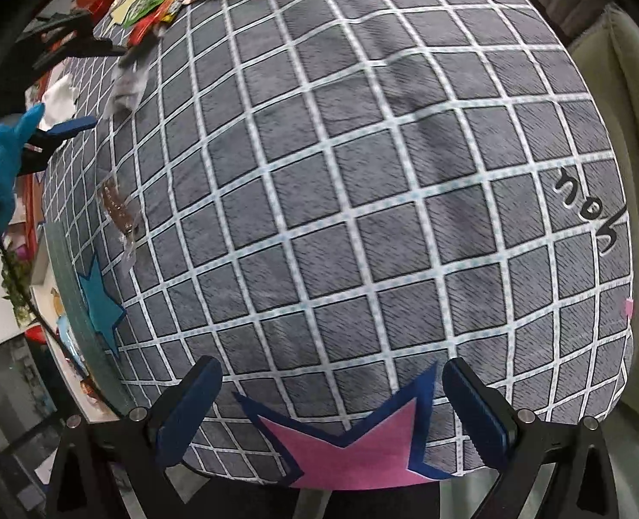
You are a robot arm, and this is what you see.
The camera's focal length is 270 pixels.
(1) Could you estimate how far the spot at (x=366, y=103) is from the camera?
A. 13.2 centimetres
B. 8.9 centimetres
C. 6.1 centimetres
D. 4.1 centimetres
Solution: A. 13.2 centimetres
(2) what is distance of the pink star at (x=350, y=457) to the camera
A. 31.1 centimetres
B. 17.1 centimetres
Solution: B. 17.1 centimetres
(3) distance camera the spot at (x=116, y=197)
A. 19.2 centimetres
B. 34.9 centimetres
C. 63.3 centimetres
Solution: A. 19.2 centimetres
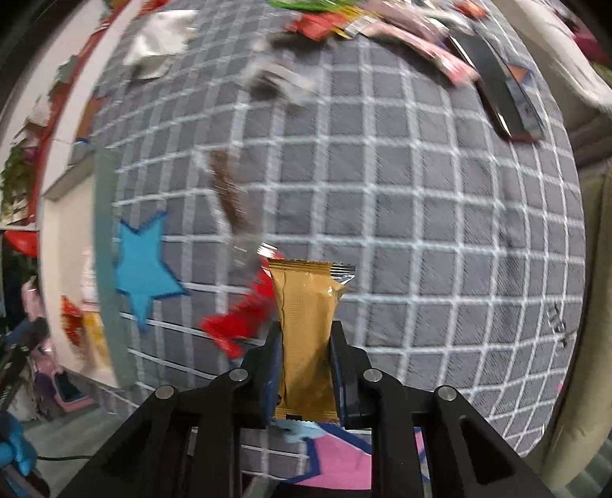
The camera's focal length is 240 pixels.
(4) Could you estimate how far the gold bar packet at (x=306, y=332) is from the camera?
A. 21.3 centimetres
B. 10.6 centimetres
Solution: B. 10.6 centimetres
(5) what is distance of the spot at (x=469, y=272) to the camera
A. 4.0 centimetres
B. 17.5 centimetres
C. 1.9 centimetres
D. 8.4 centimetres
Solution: B. 17.5 centimetres
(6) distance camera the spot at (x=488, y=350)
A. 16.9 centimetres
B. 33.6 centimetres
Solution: A. 16.9 centimetres
